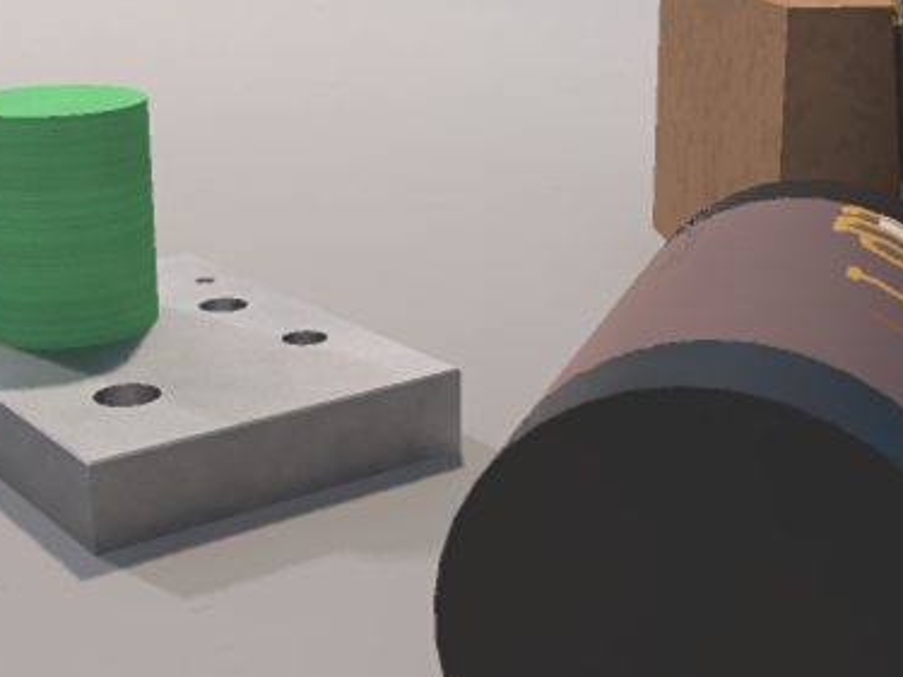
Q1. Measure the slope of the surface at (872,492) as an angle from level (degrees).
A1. 90

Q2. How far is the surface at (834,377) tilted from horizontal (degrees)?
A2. 18

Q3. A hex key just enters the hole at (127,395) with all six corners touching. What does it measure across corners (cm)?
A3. 1.2

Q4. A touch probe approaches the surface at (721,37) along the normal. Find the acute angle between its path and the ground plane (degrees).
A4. 0

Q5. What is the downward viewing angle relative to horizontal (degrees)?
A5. 18

